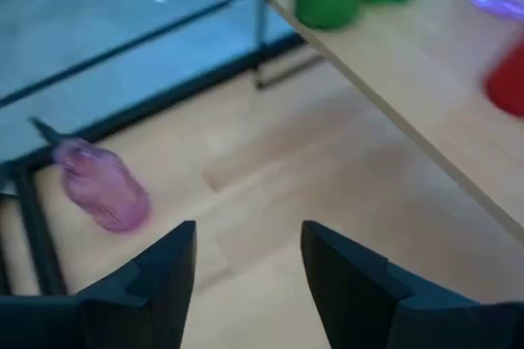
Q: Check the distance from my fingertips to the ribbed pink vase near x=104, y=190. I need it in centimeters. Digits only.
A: 21.4
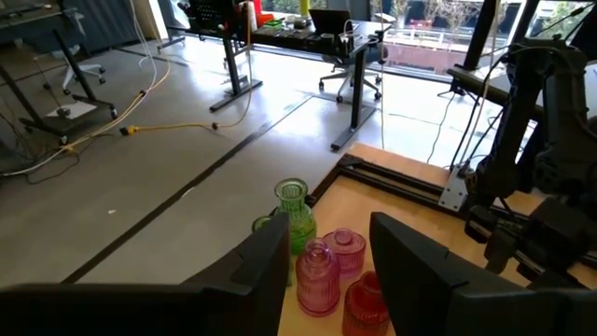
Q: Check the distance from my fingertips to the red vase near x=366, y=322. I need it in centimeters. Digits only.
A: 30.5
